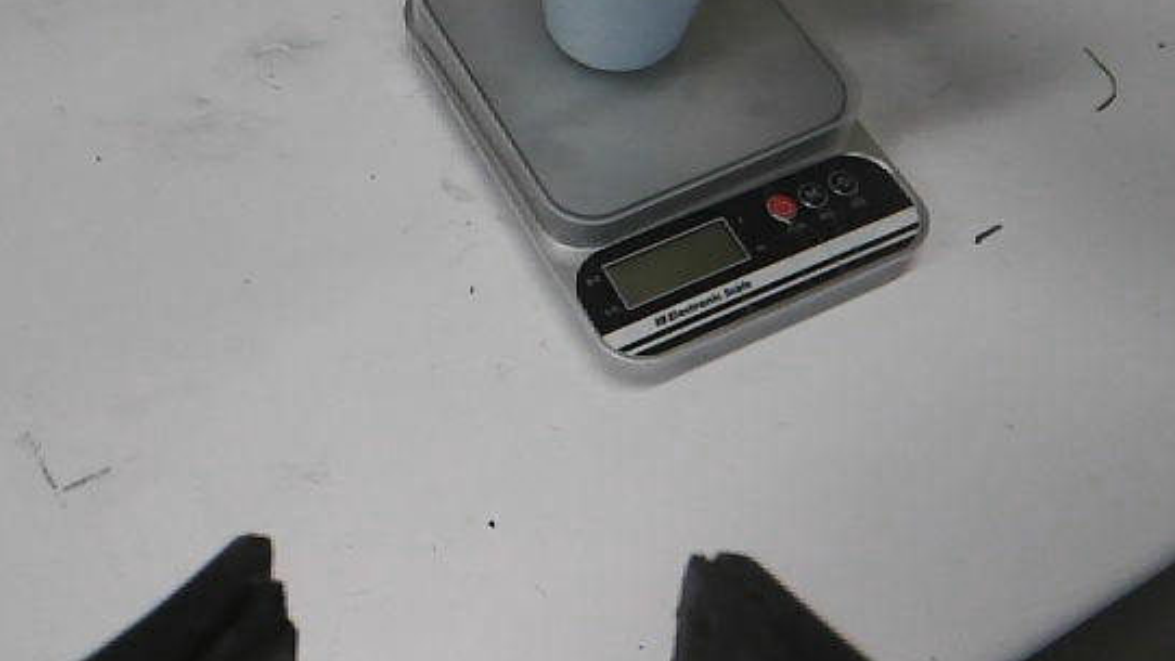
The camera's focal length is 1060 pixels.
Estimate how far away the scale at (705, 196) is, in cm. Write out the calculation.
Actual size ≈ 14.1 cm
Opposite edges: (517, 208), (806, 32)
Apparent size = √((806 − 517)² + (208 − 32)²) = 338 px
Distance = focal length × actual size ÷ apparent size = 1060 × 14.1 ÷ 338 = 44.2 cm
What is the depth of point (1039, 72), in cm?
48.0
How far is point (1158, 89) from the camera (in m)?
0.478
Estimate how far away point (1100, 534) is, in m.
0.380
